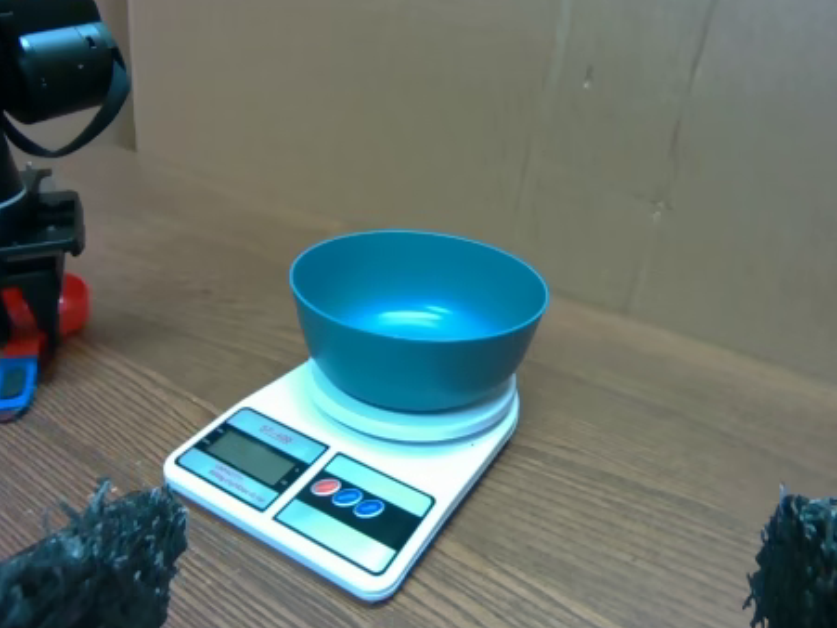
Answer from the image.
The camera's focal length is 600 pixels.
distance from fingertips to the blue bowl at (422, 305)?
38.1 cm.
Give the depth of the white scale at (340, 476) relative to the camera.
33.6 cm.
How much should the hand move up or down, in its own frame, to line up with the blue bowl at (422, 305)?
12.6 cm down.
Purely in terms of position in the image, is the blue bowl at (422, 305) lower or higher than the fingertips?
Higher.
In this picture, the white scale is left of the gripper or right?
Left.
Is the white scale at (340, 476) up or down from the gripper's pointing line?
Down.
